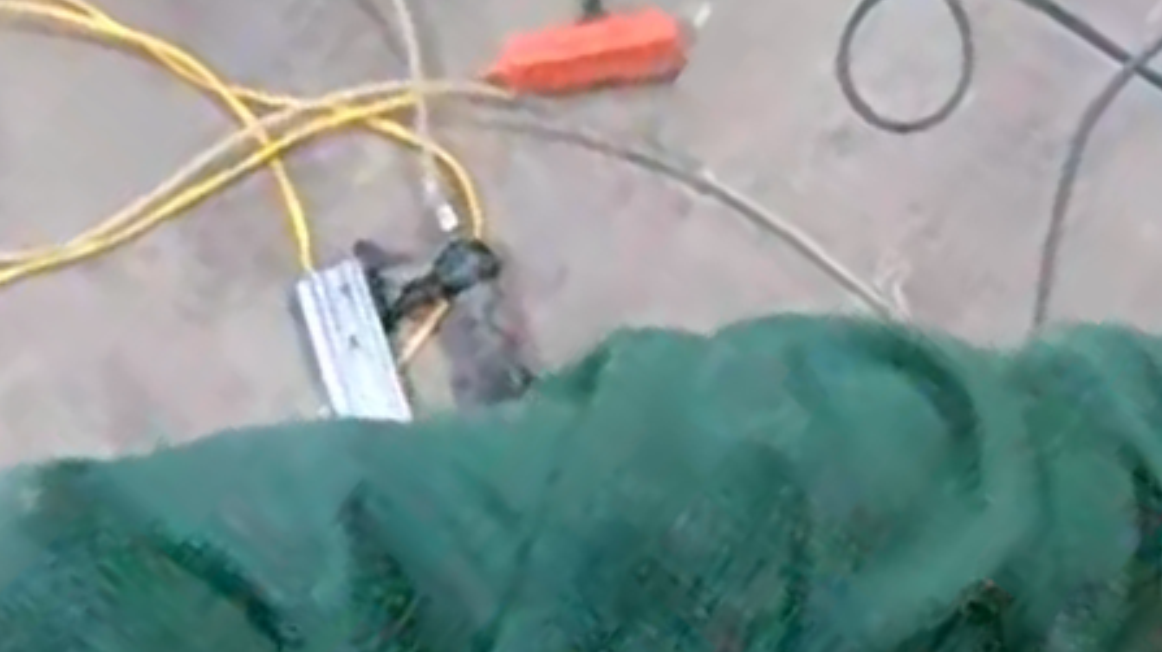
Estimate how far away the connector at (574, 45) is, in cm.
150.0
